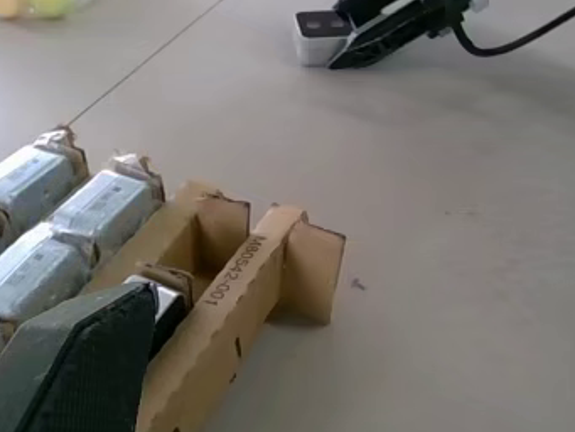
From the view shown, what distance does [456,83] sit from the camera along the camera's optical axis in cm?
44.8

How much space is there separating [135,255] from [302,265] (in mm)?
69

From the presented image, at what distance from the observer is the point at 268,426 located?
0.254 m

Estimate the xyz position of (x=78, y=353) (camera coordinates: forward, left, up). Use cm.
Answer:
(7.4, 2.3, -1.5)

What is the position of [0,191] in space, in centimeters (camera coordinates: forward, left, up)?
(28.8, 12.1, 1.0)

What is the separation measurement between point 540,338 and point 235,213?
14.5 centimetres

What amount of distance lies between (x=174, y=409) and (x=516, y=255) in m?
0.189

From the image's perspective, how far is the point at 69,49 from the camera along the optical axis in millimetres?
478

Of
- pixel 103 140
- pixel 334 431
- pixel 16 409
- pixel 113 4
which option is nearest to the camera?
pixel 16 409

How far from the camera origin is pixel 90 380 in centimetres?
7.6

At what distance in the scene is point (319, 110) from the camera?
0.425 meters

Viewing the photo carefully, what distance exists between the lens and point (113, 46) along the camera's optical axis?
482mm

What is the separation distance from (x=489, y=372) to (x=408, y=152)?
0.158 m

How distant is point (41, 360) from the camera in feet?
0.234

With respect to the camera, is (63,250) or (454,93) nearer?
(63,250)

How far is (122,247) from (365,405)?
120mm

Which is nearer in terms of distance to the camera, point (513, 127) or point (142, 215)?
point (142, 215)

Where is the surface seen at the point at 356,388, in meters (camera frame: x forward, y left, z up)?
(0.267, -0.028, -0.071)

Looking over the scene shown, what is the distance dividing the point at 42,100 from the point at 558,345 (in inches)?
13.21

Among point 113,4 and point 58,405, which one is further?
point 113,4

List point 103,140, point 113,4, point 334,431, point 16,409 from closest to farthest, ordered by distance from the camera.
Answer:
point 16,409 → point 334,431 → point 103,140 → point 113,4

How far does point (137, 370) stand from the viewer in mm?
93

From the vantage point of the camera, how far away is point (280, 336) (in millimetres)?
289
